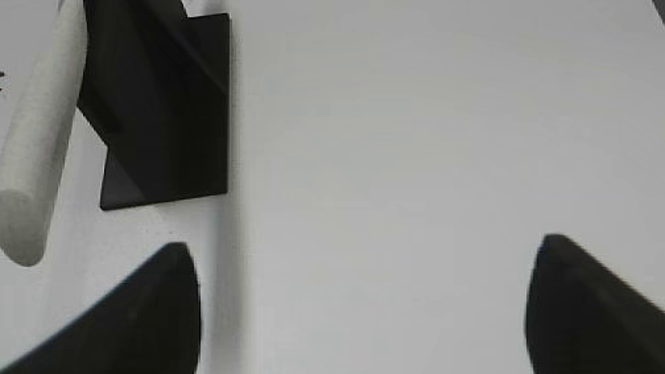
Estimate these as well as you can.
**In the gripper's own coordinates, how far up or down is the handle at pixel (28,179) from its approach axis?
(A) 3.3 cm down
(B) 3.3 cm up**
A

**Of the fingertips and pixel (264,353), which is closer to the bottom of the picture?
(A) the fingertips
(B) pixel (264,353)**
B

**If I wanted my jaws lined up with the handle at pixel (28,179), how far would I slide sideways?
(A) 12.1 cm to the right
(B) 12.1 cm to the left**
B

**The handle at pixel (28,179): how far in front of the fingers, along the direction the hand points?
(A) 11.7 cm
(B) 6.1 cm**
A

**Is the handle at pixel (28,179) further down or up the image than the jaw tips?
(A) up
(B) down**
A

